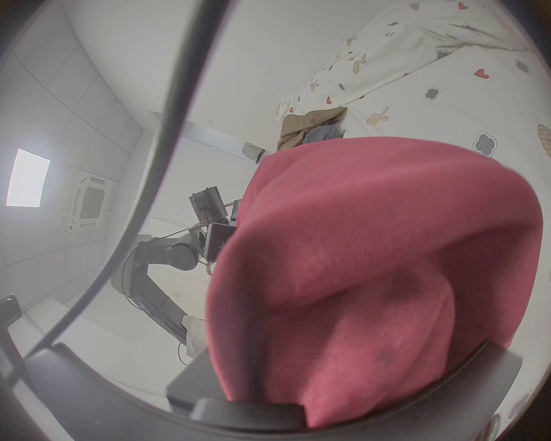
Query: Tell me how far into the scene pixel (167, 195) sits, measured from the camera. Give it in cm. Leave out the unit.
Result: 262.2
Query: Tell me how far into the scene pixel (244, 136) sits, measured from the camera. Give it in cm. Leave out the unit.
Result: 198.3
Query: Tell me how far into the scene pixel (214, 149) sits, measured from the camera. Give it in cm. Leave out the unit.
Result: 313.5
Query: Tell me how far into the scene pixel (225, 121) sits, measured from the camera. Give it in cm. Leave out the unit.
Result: 176.2
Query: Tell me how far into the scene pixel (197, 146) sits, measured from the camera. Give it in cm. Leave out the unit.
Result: 298.6
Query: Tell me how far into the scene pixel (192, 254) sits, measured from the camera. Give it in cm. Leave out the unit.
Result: 26.5
